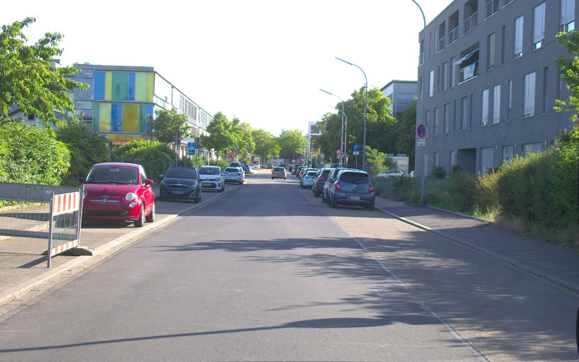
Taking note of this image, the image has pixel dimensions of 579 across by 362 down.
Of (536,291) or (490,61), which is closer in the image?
(536,291)

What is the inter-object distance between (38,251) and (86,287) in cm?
461

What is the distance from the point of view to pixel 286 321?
10.1 meters

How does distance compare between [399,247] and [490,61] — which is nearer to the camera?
[399,247]

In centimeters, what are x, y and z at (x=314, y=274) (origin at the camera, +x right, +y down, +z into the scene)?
(39, 136, 1462)

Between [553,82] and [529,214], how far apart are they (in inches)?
1232

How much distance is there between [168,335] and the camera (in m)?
9.28

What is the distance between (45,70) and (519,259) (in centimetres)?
1460

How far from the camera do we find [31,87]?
2791cm

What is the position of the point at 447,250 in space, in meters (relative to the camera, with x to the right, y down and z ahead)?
(3.13, 1.43, 20.24)

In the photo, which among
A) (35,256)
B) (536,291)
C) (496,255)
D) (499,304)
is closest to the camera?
(499,304)

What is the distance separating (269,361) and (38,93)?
2142cm

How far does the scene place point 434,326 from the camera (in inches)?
405

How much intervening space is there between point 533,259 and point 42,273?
901 cm

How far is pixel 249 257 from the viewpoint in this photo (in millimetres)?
17112

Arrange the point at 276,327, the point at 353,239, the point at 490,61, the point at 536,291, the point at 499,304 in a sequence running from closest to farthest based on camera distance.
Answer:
the point at 276,327, the point at 499,304, the point at 536,291, the point at 353,239, the point at 490,61

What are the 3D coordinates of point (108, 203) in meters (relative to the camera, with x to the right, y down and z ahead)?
(-4.10, 0.59, 23.65)

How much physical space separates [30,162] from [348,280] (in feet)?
50.3

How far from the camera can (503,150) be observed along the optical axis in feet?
219

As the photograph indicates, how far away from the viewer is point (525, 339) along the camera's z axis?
31.8 feet

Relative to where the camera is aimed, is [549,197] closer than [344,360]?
No

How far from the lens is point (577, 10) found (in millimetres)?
51159

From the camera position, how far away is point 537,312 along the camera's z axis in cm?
1172
